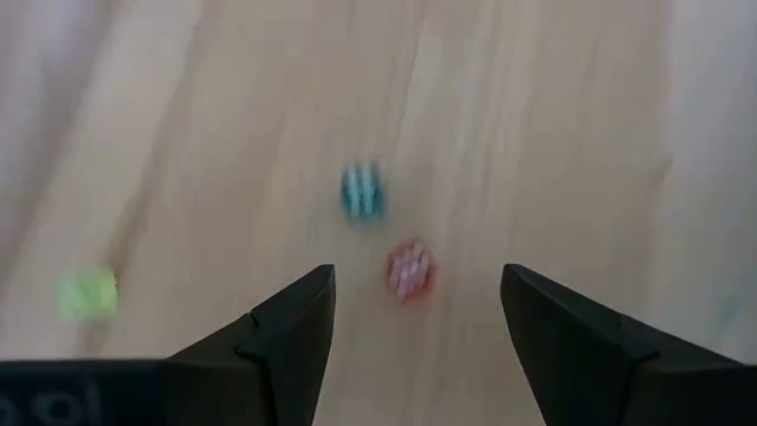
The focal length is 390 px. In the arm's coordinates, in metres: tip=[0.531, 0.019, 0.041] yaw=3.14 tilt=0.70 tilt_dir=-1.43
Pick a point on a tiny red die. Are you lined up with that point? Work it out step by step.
Tiny red die: at (412, 271)
Going straight down, the gripper lands at: (420, 295)
Gap right in the picture ≈ -0.003 m
Gap up in the picture ≈ 0.009 m
Picture right, in the arm's axes = (cos(yaw), sin(yaw)) = (cos(3.14), sin(3.14)) = (-1.000, 0.002)
Picture up, in the arm's axes = (-sin(yaw), cos(yaw)) = (-0.002, -1.000)
Move = gap right × picture right + gap up × picture up = -0.003 × (-1.000, 0.002) + 0.009 × (-0.002, -1.000) = (0.003, -0.009) m
Target = tip + move = (0.531, 0.019) + (0.003, -0.009) = (0.534, 0.010) m
Distance to move = √(0.003² + (-0.009)²) = 0.009 m
Lined up (within 0.02 m)? 0.009 < 0.02, so yes
